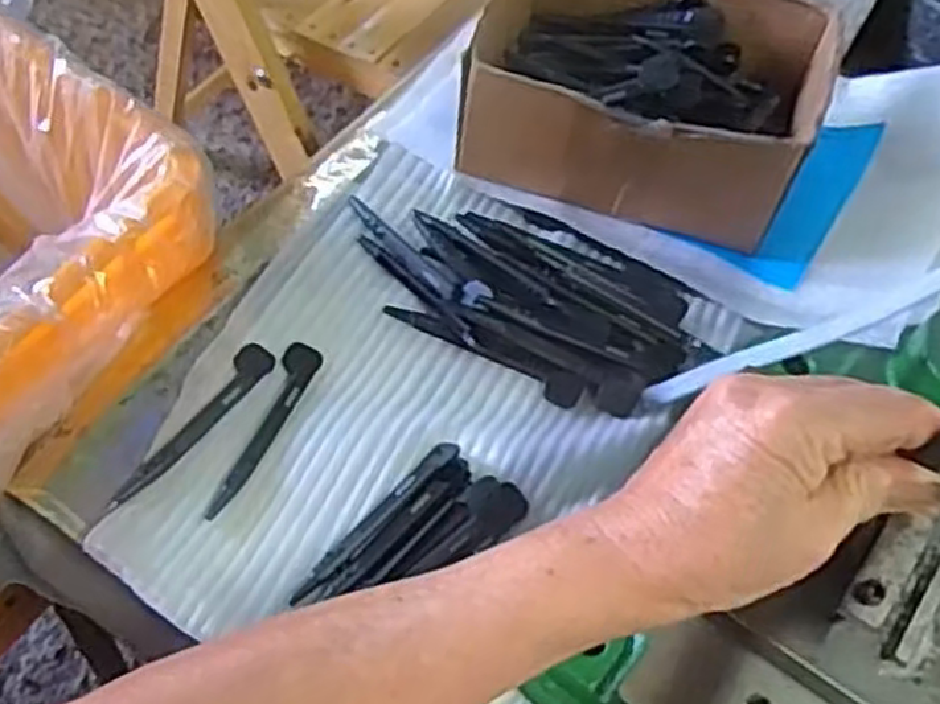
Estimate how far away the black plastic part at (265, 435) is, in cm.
45.3
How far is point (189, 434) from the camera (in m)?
0.45
